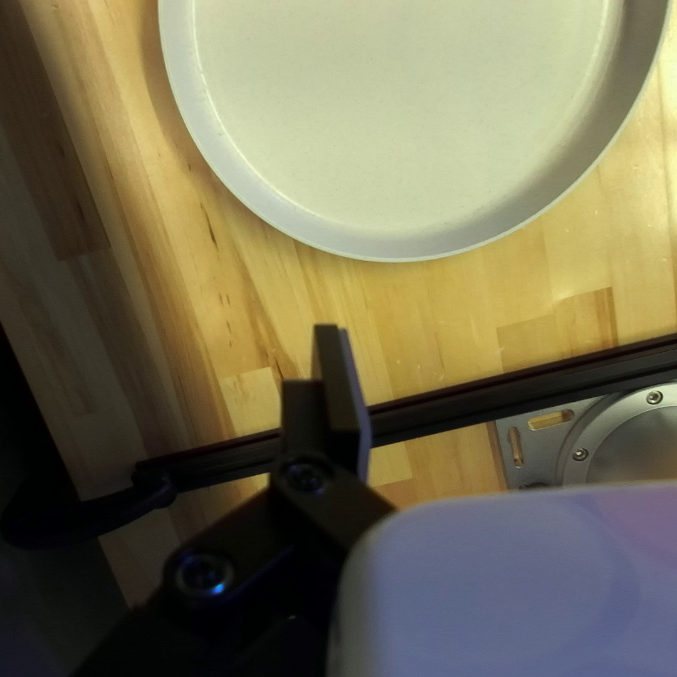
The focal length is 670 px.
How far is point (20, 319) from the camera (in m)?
0.414
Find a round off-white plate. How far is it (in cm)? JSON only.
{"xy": [400, 121], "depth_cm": 36.1}
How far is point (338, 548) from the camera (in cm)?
9.1
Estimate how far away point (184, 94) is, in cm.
34.6
